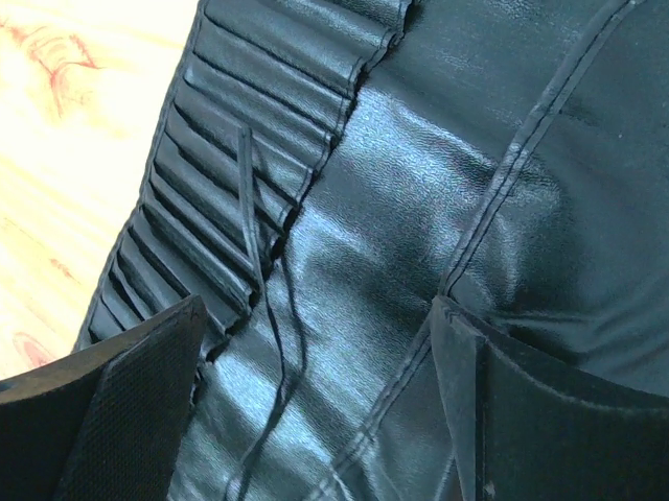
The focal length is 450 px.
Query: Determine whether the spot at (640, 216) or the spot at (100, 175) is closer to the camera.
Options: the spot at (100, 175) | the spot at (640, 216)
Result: the spot at (640, 216)
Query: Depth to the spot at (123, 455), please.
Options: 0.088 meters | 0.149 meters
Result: 0.088 meters
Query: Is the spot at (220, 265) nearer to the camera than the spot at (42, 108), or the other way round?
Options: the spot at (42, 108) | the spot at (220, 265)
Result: the spot at (220, 265)
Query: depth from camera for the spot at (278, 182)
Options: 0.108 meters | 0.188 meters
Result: 0.188 meters
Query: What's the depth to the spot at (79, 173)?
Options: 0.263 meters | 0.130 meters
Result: 0.263 meters
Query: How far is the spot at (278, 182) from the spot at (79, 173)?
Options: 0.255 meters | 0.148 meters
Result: 0.148 meters
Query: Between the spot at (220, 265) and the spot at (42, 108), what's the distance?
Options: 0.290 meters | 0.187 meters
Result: 0.187 meters
